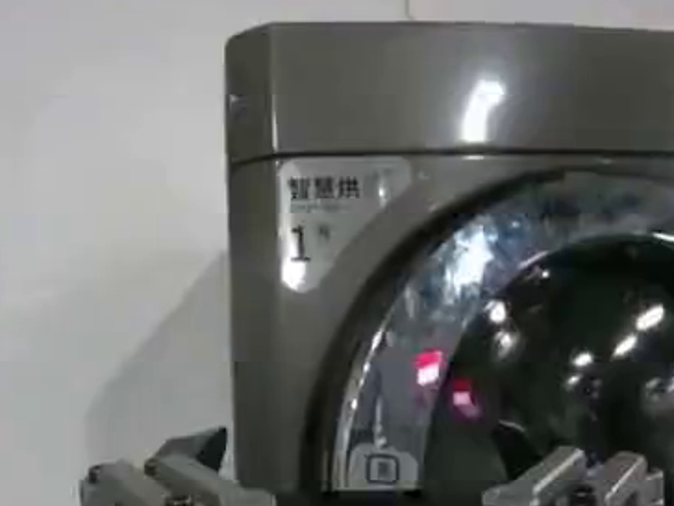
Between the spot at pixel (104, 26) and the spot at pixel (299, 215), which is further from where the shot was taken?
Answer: The spot at pixel (104, 26)
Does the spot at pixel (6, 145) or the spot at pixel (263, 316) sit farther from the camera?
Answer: The spot at pixel (6, 145)
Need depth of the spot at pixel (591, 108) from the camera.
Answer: 622 millimeters
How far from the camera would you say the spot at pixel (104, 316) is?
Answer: 1271 millimeters
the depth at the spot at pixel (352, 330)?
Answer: 545 millimeters
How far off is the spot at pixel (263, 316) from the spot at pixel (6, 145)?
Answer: 1031 millimeters
